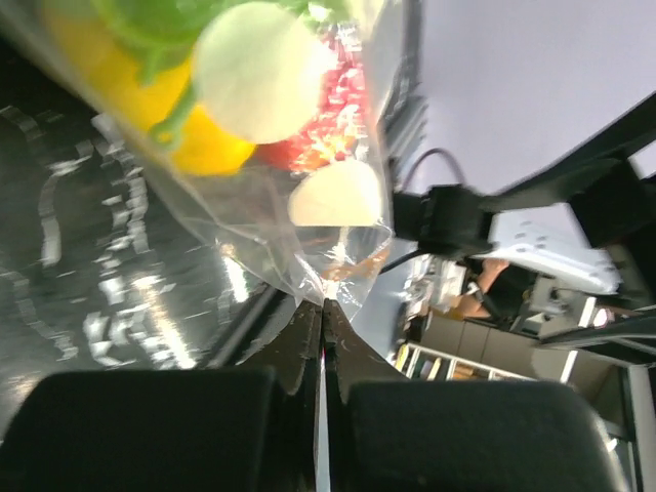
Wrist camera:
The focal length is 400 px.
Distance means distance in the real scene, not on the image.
The segment joining the spot at (501, 196) and the spot at (379, 292) has a length of 46.1 cm.
The depth of the spot at (533, 95) is 65.4 cm.
The Euclidean distance from the spot at (37, 327) to the spot at (533, 95) measures 73.0 cm.
Relative to the spot at (2, 340), the spot at (501, 196) is further back by 10.4 cm.
Along the camera's viewing axis, the spot at (572, 134) is 67.0 cm out.
The direct distance between the spot at (2, 340) and the spot at (19, 80) works out to 9.4 cm.
Out of the spot at (19, 80) and the spot at (379, 292), the one further from the camera is the spot at (379, 292).
The spot at (37, 327) appears at a camera distance of 15.8 cm.
